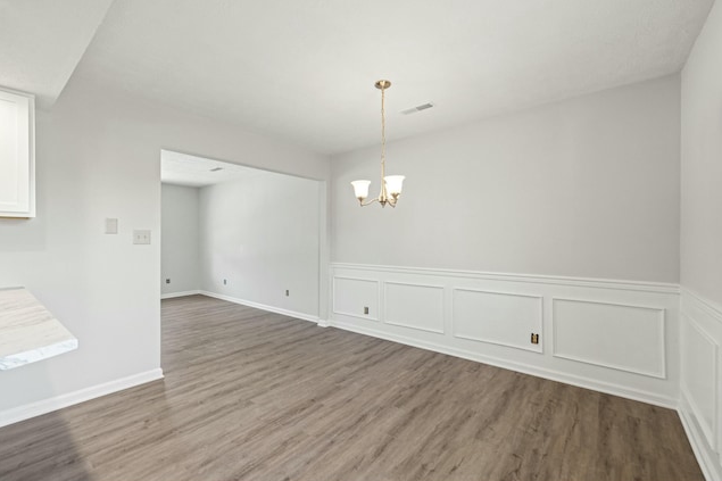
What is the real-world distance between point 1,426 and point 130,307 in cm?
107

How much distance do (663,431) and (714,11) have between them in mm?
2632

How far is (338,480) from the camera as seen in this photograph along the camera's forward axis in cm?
183

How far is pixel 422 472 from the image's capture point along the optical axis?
6.22ft

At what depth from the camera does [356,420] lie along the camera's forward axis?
2451mm

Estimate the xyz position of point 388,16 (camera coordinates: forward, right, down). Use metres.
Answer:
(1.97, 0.16, -1.32)

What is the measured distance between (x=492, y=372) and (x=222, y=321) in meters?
4.19

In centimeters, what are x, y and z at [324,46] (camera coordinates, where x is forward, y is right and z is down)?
(227, -25, -131)

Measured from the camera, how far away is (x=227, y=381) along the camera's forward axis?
3.12m

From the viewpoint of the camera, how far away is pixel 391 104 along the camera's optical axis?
3213 mm

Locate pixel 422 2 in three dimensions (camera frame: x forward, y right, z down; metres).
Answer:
(1.86, 0.34, -1.32)

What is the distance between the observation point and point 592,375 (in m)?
2.98

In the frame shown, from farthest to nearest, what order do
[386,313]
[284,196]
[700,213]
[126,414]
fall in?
[284,196], [386,313], [126,414], [700,213]

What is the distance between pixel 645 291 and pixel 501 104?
6.73 ft

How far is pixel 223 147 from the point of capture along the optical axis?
3677 mm

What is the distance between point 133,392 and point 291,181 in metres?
3.95

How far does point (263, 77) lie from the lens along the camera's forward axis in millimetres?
2711

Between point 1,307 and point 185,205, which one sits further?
point 185,205

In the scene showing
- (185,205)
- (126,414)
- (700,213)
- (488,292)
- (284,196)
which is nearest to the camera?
(700,213)

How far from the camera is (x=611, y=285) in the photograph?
2910mm

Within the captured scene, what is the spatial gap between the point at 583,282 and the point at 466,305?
1161 millimetres

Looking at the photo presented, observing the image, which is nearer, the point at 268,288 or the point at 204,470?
the point at 204,470

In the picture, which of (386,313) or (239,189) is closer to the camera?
(386,313)
